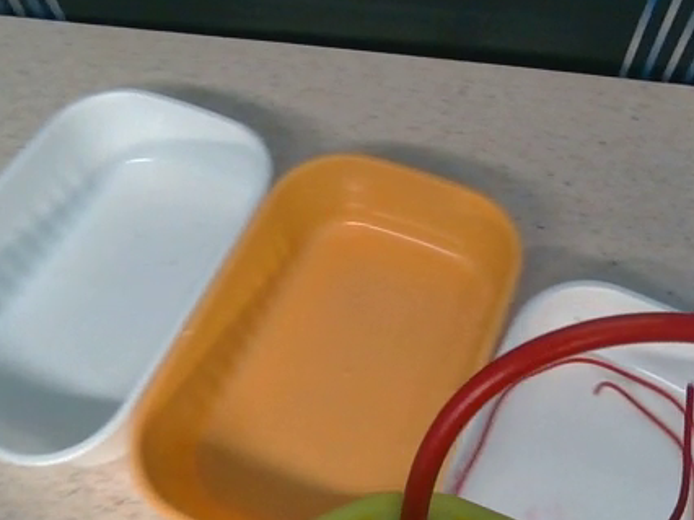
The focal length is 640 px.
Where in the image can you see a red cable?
(647, 325)

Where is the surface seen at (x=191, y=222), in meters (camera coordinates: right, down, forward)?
(-0.112, -0.027, 0.478)

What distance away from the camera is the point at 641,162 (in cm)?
48.2

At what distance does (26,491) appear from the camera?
1.289 ft

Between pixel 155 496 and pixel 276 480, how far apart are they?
0.253ft

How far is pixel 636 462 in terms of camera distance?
367 millimetres

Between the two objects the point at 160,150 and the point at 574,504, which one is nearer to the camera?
the point at 574,504

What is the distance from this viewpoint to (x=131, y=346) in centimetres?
43.3

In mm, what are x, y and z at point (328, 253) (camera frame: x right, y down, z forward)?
(-12, -4, 454)

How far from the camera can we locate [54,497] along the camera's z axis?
389 mm

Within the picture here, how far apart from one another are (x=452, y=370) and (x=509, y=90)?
255 millimetres

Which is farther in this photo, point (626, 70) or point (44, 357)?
point (626, 70)

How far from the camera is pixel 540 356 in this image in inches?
2.83

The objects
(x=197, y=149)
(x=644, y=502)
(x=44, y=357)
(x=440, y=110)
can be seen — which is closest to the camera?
(x=644, y=502)

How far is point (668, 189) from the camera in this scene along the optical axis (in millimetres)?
468

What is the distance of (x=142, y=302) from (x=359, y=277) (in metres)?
0.149

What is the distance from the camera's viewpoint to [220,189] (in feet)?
1.597

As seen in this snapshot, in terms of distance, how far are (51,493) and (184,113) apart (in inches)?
10.19
